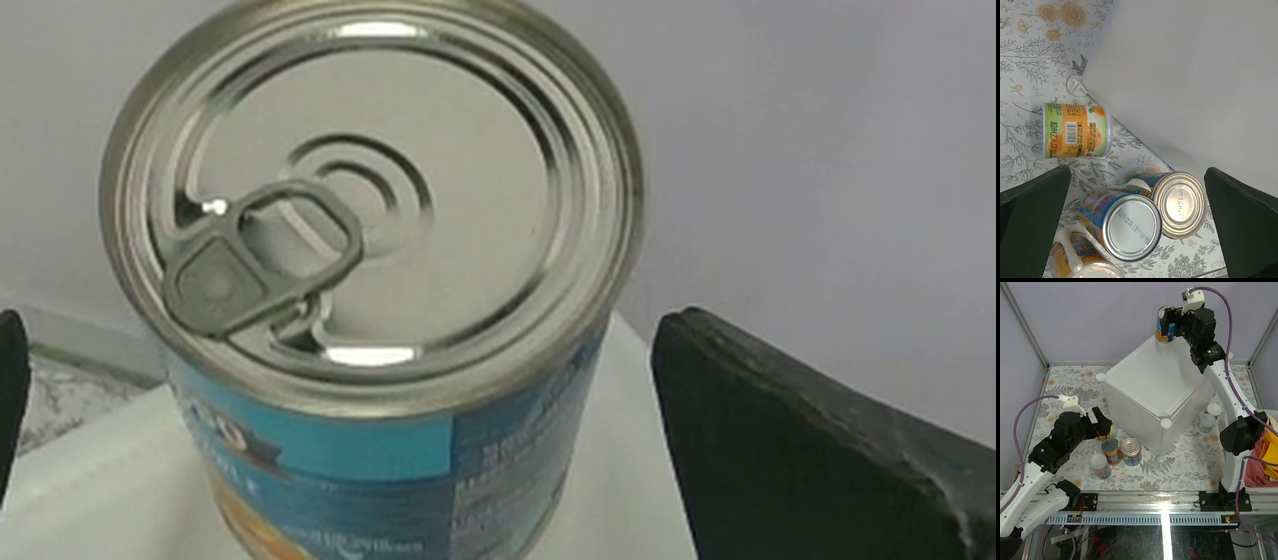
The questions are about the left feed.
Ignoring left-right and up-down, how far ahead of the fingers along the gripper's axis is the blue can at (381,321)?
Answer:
9 mm.
